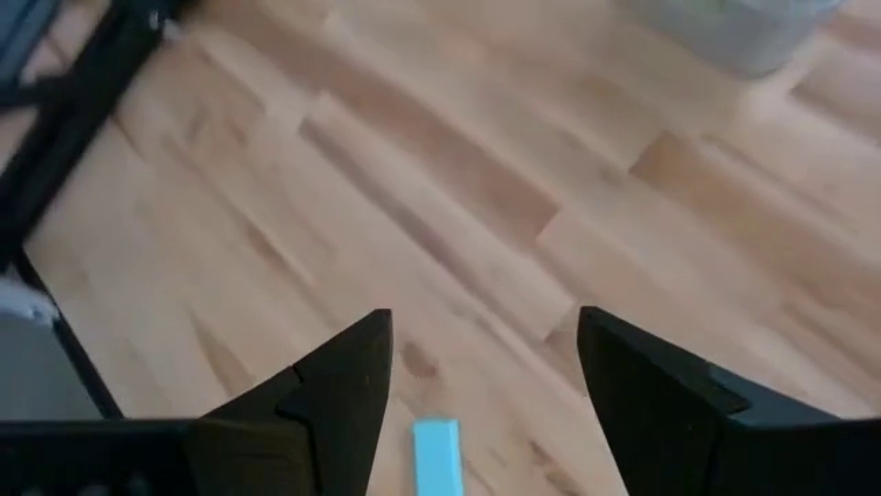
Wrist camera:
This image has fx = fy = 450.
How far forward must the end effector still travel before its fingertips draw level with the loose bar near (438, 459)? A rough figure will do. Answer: Still 14 centimetres.
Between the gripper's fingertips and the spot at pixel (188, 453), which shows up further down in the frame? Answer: The spot at pixel (188, 453) is further down in the frame.
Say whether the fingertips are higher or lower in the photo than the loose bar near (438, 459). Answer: The fingertips are higher in the photo.
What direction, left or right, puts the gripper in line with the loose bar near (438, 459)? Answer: The loose bar near (438, 459)? left.
